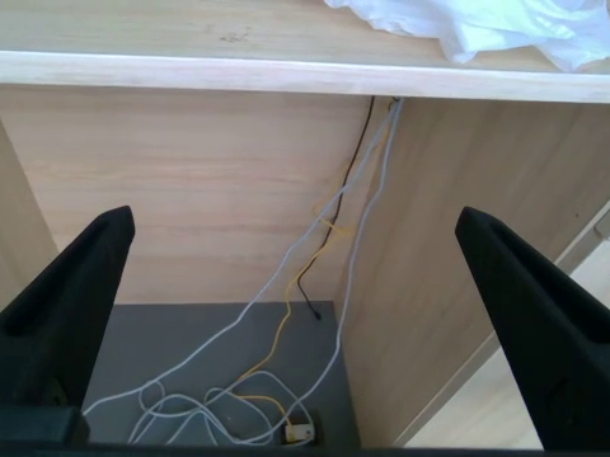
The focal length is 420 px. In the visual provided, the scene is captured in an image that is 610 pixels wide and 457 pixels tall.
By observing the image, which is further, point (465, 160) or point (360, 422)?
point (360, 422)

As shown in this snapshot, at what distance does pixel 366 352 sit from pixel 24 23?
35.30 inches

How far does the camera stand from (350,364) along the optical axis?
108.4 centimetres

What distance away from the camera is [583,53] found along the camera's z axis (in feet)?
0.884

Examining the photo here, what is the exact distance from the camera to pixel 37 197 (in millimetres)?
820

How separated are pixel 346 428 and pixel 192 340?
44.6 centimetres

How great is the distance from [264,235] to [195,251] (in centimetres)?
17.9

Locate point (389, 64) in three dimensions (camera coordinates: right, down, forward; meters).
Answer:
(0.051, -0.101, 0.269)

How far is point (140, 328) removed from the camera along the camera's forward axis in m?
1.082

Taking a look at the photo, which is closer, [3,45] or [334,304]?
[3,45]

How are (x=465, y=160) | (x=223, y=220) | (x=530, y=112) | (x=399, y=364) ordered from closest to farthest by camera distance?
(x=530, y=112) → (x=465, y=160) → (x=399, y=364) → (x=223, y=220)

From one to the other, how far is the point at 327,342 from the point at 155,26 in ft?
3.324

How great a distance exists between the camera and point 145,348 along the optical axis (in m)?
1.054

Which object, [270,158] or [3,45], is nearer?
[3,45]

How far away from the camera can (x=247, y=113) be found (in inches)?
30.05

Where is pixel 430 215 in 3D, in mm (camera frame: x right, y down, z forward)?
(193, -19, 685)

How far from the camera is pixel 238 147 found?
2.672ft

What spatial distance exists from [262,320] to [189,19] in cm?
98.1

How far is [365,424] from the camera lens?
0.985 m

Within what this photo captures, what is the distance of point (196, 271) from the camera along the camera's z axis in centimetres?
106.5

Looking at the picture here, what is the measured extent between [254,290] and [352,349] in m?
0.303

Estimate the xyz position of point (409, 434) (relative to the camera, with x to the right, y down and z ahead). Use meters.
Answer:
(0.185, 0.373, 0.766)

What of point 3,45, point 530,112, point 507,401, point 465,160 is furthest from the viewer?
point 507,401
